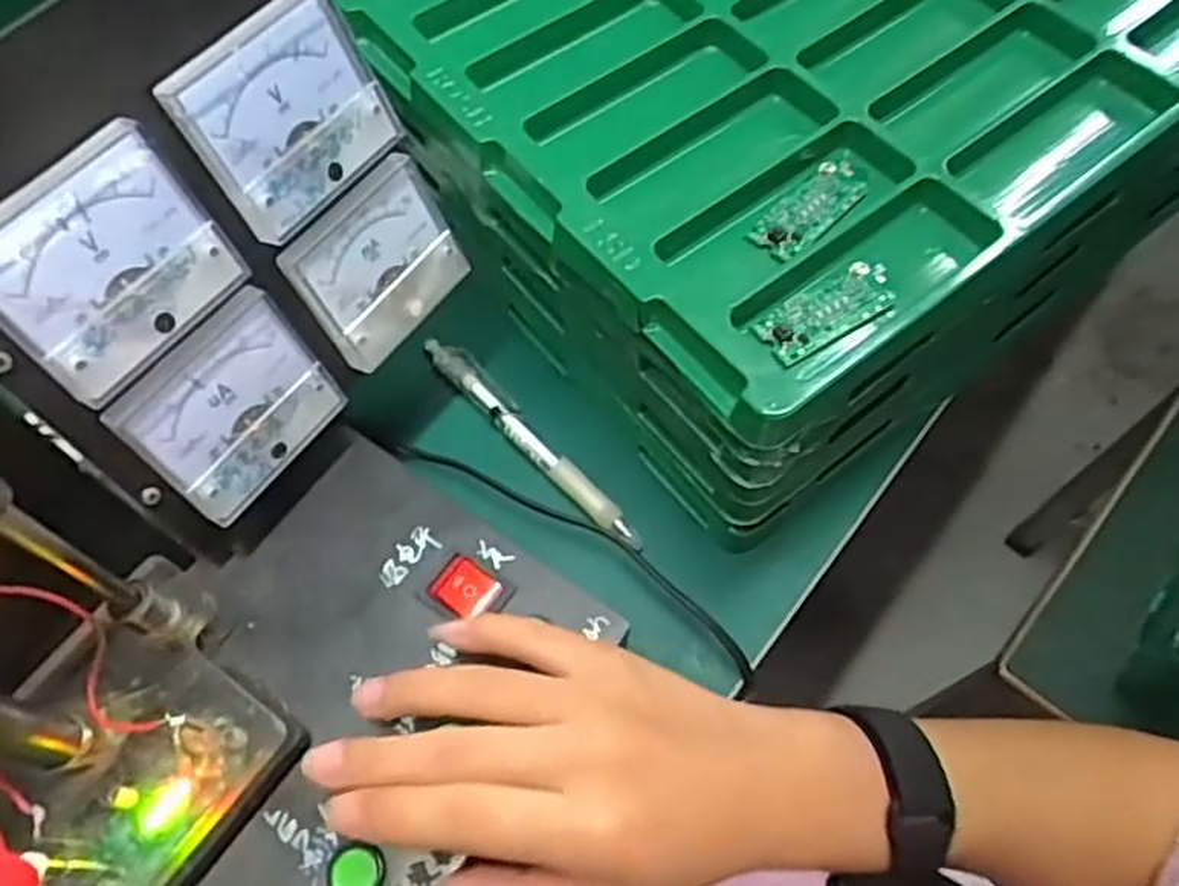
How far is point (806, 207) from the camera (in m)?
0.350
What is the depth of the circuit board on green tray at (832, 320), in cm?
32.7
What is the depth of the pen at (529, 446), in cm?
40.7
